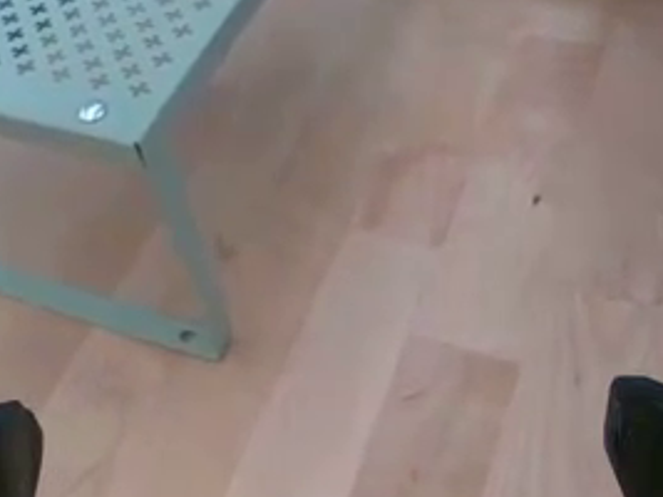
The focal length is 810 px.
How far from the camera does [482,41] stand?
474mm

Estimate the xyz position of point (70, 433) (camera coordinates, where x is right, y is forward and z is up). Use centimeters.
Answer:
(-11.3, 33.5, -8.0)

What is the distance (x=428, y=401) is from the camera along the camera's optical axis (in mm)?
336

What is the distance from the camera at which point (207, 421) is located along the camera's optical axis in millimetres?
335

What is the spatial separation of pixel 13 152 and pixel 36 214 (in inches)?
2.16

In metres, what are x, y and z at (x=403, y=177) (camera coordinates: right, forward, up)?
(0.035, 0.413, 0.035)

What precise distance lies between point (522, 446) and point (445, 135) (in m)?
0.174

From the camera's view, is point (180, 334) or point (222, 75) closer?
point (180, 334)

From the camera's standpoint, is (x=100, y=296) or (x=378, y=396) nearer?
(x=378, y=396)

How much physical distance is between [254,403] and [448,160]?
0.536 feet

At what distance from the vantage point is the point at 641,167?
40.7 centimetres

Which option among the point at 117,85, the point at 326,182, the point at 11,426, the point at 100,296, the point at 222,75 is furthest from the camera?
the point at 222,75

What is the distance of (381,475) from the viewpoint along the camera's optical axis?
0.317 metres

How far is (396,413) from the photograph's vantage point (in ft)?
1.090

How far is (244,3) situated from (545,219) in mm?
180

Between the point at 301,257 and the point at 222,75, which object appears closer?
the point at 301,257

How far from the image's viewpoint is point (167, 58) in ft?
0.891

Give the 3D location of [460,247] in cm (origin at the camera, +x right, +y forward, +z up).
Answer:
(5.9, 38.4, 0.0)

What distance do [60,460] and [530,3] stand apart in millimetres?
366

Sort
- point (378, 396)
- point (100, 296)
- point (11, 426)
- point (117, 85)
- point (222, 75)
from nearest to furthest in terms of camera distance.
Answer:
point (11, 426) → point (117, 85) → point (378, 396) → point (100, 296) → point (222, 75)

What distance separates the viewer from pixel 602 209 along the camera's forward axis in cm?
39.2

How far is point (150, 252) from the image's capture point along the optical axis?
0.393m

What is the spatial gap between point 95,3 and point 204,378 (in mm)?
161
